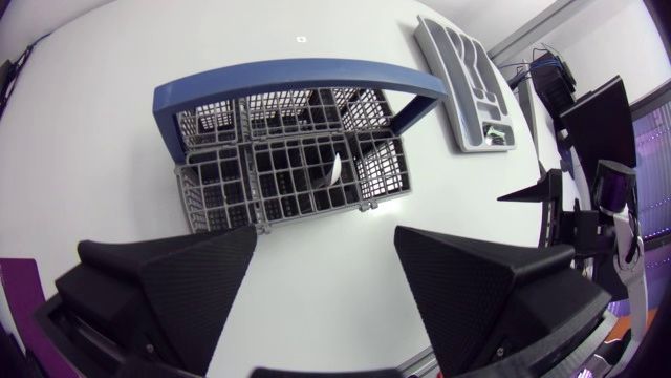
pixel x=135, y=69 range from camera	28.1 cm.
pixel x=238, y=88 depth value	10.6 cm.
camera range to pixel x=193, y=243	6.3 cm.
